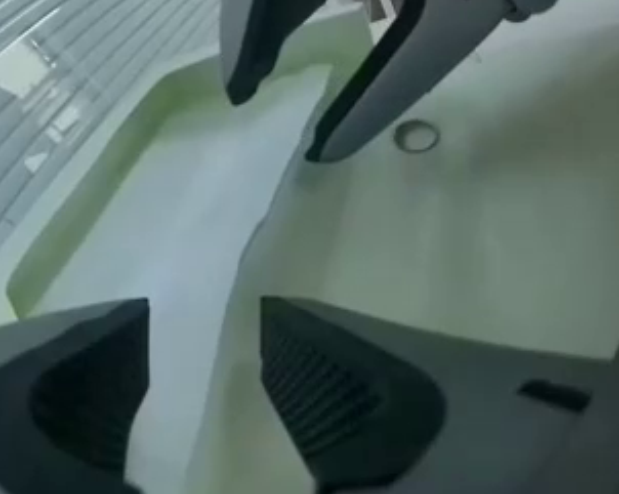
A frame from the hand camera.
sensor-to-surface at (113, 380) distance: 71 millimeters.
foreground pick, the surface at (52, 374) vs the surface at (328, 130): The surface at (52, 374).
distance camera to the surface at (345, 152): 134 millimeters.
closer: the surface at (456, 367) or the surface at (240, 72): The surface at (456, 367).
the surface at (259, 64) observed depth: 123 millimeters.
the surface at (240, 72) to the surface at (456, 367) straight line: 130 millimeters.
